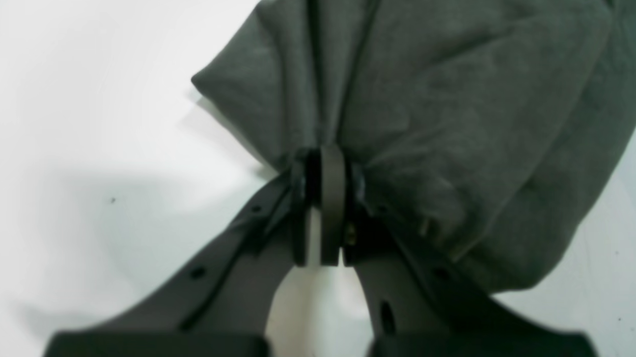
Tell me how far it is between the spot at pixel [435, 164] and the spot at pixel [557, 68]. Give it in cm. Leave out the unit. 7.1
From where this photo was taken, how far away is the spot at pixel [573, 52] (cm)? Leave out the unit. 11.7
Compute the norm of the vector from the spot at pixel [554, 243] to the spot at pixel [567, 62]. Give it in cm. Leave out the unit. 7.9
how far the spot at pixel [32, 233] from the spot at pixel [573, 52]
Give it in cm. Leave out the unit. 25.3
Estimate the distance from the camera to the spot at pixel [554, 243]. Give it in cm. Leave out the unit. 11.4
